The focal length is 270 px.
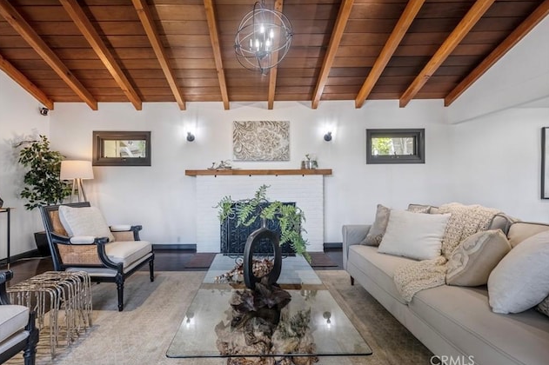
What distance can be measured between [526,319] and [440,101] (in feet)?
14.7

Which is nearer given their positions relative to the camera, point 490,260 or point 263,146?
point 490,260

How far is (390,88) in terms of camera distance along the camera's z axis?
4.54 m

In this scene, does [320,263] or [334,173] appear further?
[334,173]

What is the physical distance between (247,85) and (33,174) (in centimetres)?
346

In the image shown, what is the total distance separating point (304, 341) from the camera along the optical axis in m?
1.39

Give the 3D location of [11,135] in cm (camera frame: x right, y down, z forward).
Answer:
(-389, -70, 402)

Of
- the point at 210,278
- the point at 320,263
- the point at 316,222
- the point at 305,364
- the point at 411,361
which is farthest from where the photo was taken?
the point at 316,222

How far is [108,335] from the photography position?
80.6 inches

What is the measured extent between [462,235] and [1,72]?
5.95 m

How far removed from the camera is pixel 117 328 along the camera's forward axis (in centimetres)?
216

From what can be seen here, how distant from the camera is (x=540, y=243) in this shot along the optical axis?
4.36 ft

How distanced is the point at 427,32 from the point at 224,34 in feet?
8.54

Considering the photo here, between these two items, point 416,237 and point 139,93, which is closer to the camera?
point 416,237

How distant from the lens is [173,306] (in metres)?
2.55

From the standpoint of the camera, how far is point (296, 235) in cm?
213

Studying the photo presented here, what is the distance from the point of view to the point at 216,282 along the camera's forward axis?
7.04 feet

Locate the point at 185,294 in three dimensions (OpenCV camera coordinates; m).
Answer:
(-0.92, 1.16, 2.82)

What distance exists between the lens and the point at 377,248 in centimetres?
267

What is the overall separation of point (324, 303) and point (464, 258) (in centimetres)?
92

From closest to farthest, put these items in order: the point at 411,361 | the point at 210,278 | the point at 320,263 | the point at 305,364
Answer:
the point at 305,364 → the point at 411,361 → the point at 210,278 → the point at 320,263

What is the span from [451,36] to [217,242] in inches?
171

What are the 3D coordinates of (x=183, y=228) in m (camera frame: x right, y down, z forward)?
(-1.60, 0.82, 4.76)
